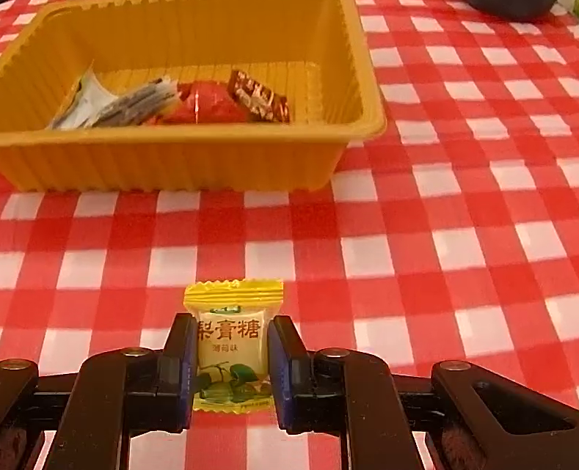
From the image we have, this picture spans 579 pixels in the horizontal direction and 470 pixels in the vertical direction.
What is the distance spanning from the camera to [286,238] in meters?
0.320

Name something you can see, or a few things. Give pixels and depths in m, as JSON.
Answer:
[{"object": "orange tray", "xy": [161, 160], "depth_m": 0.316}, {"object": "desk", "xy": [491, 218], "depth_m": 0.325}]

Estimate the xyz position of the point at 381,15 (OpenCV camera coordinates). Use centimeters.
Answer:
(9.4, -21.3, 50.3)

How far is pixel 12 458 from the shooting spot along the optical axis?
0.070 metres

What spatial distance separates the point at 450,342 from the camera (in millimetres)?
271

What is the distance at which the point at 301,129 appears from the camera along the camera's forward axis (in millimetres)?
284

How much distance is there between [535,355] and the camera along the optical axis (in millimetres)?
262

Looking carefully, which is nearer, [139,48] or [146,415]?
[146,415]

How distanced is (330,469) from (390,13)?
17.10 inches

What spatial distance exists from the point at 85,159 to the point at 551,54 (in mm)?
422

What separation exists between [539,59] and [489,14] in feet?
0.327

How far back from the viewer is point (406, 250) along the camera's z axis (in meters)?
0.313

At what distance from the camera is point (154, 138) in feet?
0.927

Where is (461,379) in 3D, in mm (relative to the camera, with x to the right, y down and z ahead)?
(30, 25, 89)

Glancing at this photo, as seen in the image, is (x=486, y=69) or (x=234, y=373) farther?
(x=486, y=69)

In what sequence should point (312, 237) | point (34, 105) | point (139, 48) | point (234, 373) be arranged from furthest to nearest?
point (139, 48)
point (34, 105)
point (312, 237)
point (234, 373)

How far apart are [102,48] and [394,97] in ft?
0.840

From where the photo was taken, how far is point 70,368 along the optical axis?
0.860 feet
